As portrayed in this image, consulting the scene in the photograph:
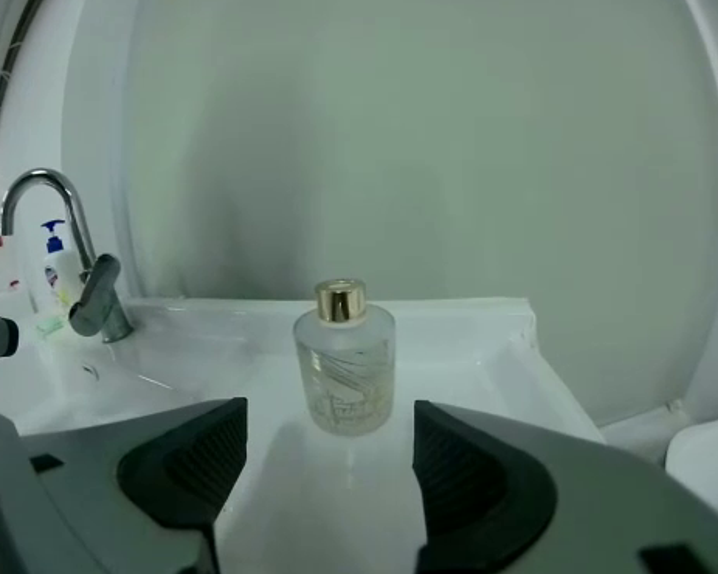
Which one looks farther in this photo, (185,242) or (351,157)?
(185,242)

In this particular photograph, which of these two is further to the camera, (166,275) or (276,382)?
(166,275)

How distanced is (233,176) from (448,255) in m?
0.357

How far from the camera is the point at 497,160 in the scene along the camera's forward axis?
277mm

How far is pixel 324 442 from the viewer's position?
5.56 inches

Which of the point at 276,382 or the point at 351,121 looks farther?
the point at 351,121

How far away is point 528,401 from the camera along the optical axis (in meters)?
0.148

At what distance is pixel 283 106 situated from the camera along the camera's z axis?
0.288 metres

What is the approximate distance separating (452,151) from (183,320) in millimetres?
411

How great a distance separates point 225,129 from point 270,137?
9.1cm

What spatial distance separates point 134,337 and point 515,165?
57.2 cm

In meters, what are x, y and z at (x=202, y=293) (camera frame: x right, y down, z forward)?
(-0.305, 0.014, 0.396)

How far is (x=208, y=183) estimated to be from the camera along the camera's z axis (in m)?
0.336

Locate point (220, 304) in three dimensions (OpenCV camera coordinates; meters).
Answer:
(-0.163, 0.021, 0.247)

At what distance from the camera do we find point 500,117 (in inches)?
10.14

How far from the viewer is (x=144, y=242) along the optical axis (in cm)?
38.5

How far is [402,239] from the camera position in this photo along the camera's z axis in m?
0.327
